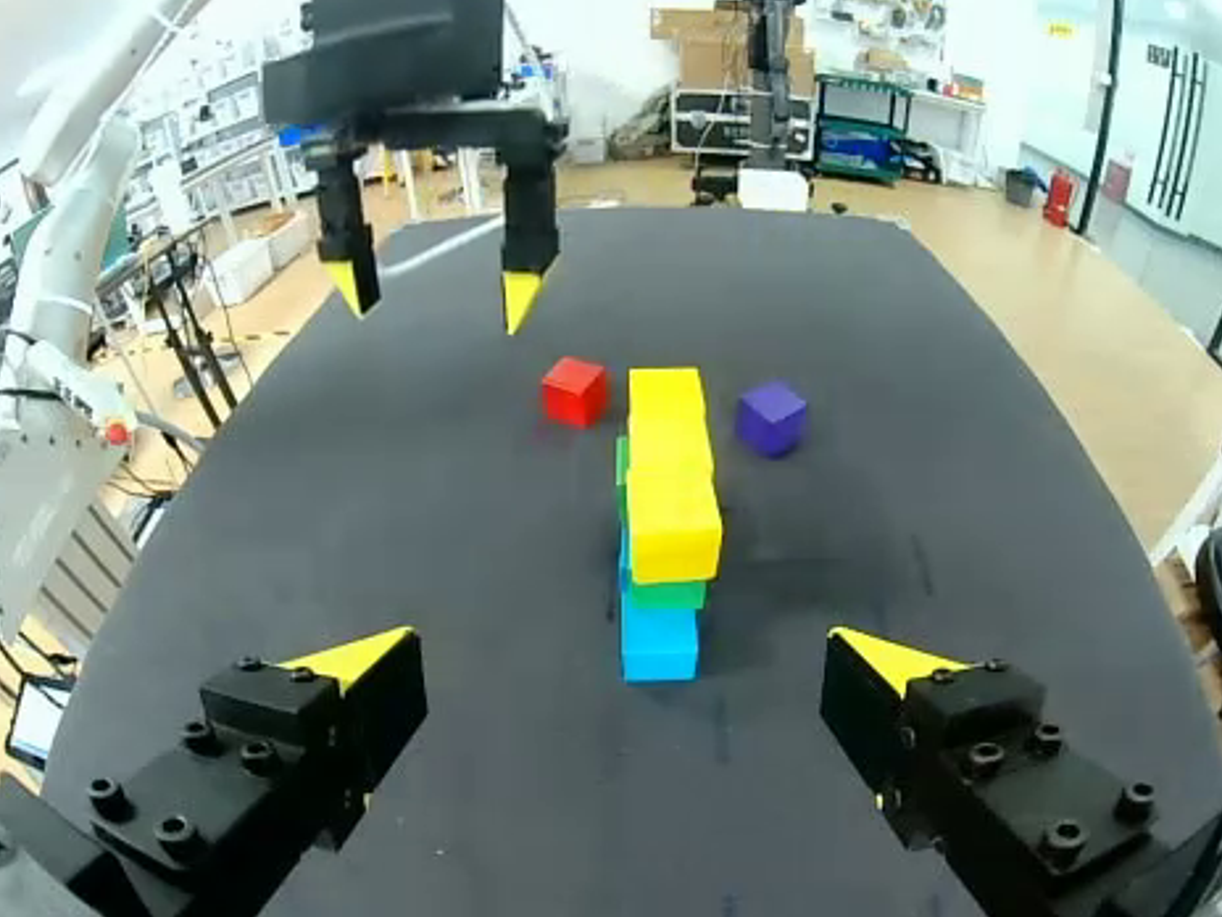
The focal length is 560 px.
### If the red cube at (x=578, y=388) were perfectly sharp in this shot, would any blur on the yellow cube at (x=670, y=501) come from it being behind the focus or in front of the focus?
in front of the focus

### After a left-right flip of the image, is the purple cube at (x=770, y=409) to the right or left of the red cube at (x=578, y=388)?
left

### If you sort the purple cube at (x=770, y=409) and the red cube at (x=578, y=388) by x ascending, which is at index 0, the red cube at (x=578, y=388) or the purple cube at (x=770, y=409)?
the red cube

